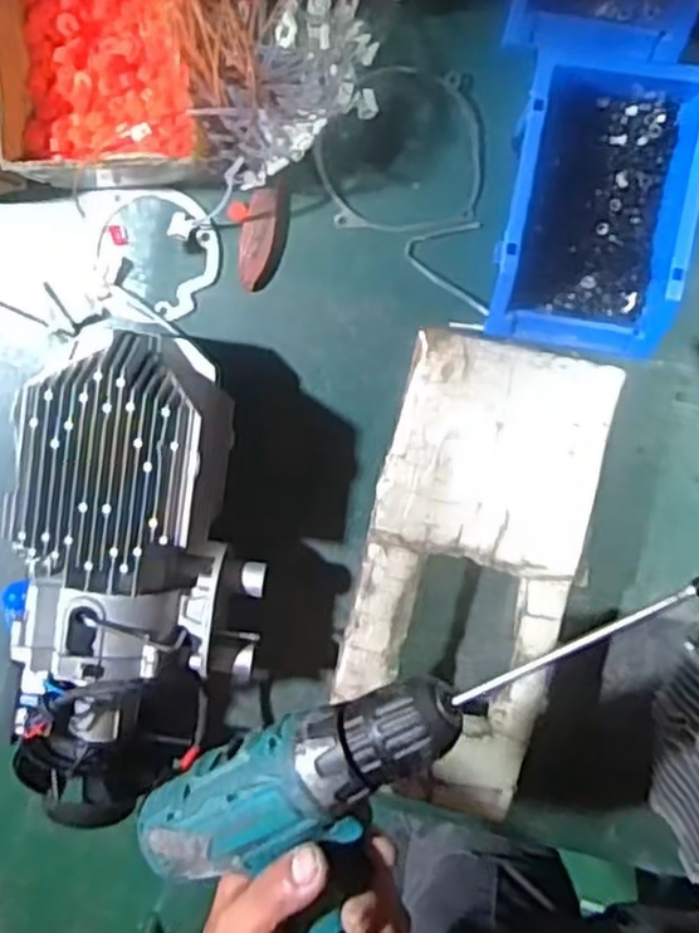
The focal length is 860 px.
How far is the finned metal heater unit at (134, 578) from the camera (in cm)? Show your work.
Endpoints: (108, 329), (108, 827)
Real span: about 34.9 cm
Apparent span = 827 - 329 = 498 px
Depth = focal length * real span / apparent span = 860 * 34.9 / 498 = 60.3 cm
